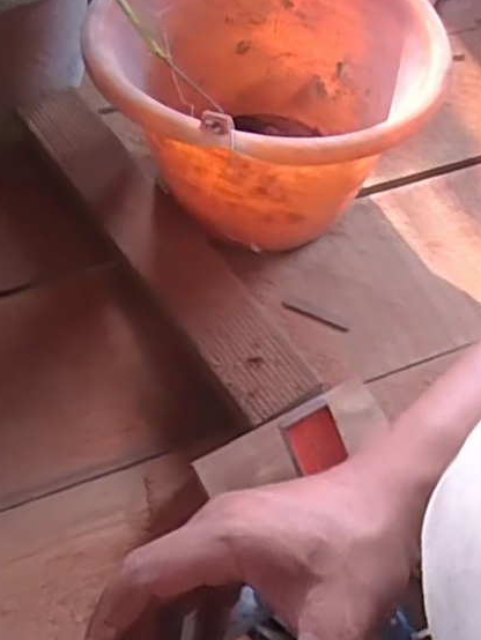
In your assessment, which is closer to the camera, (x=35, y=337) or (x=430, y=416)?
(x=430, y=416)

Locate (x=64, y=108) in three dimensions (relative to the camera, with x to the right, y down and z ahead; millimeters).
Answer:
(-181, -218, 738)

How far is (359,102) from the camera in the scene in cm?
70.1

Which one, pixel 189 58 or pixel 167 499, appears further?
pixel 189 58

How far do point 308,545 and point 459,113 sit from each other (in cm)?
64.5

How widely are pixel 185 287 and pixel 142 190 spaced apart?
115 mm

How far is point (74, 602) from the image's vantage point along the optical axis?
54.8 cm

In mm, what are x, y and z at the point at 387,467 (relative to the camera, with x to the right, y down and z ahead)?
(66, 65, 328)

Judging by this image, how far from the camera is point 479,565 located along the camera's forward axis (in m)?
0.208

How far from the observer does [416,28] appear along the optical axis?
0.614 m

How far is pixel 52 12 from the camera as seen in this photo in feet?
2.153

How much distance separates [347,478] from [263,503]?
0.136ft

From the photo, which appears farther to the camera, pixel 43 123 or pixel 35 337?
pixel 43 123

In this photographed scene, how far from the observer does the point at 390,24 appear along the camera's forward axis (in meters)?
0.637

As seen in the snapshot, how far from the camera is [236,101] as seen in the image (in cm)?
77.5

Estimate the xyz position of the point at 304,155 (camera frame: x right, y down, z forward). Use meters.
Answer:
(0.046, -0.119, 0.517)

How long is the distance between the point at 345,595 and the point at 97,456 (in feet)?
1.129

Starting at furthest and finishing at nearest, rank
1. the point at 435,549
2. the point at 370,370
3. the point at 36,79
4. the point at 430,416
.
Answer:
the point at 36,79 → the point at 370,370 → the point at 430,416 → the point at 435,549

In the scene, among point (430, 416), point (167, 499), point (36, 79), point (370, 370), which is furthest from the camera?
point (36, 79)

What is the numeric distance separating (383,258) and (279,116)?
0.675 feet

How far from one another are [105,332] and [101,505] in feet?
0.491

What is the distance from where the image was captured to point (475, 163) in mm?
768

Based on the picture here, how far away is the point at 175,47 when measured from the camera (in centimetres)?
72.4
